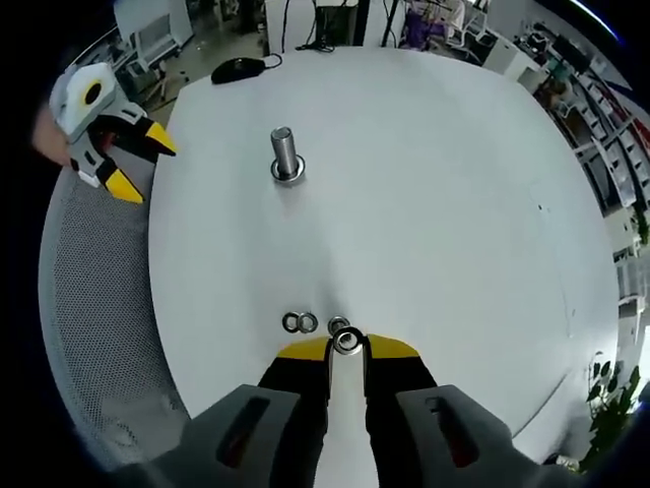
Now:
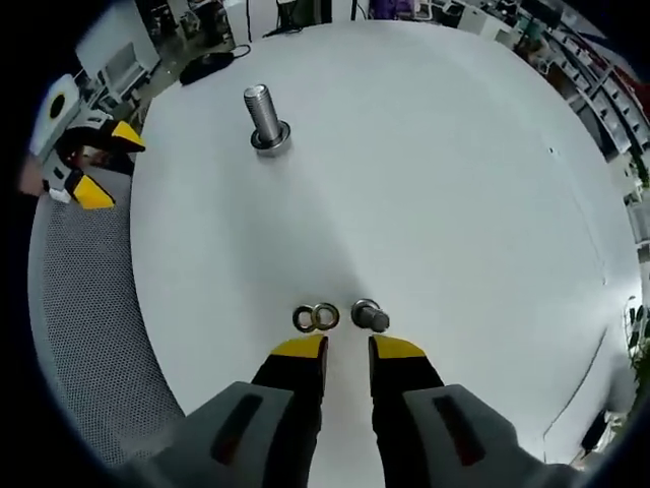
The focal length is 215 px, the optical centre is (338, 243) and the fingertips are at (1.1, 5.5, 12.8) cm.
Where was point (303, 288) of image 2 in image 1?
[294, 299]
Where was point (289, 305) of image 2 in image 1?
[280, 310]
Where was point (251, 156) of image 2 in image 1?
[268, 180]
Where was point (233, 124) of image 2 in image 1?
[255, 142]
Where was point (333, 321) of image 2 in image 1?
[312, 327]
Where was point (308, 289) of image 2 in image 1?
[298, 300]
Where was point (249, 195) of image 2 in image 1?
[262, 216]
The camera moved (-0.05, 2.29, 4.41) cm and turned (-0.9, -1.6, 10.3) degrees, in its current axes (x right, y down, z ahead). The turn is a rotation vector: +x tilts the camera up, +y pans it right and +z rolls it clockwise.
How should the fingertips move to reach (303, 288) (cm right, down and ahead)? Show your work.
Match in image 1: (294, 299)
Lens distortion: too large to triangulate
Depth by eye ~ 14.8 cm
Right of the camera = (x - centre x) * depth / focal length = (303 - 338) * 14.8 / 215 = -2.4 cm
Down from the camera = (y - centre y) * depth / focal length = (288 - 243) * 14.8 / 215 = 3.1 cm
From the fingertips = (right, down, depth) - fingertips = (-2.4, 3.1, 14.8) - (1.1, 5.5, 12.8) = (-3.5, -2.4, 2.0) cm
Between the fingers? no
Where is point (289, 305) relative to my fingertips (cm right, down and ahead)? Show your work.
Match in image 1: (280, 310)
Lens distortion: too large to triangulate
Depth by eye ~ 14.5 cm
Right of the camera ~ -3.5 cm
Down from the camera ~ 4.4 cm
From the fingertips = (right, down, depth) - fingertips = (-3.5, 4.4, 14.5) - (1.1, 5.5, 12.8) = (-4.6, -1.1, 1.7) cm
Between the fingers? no
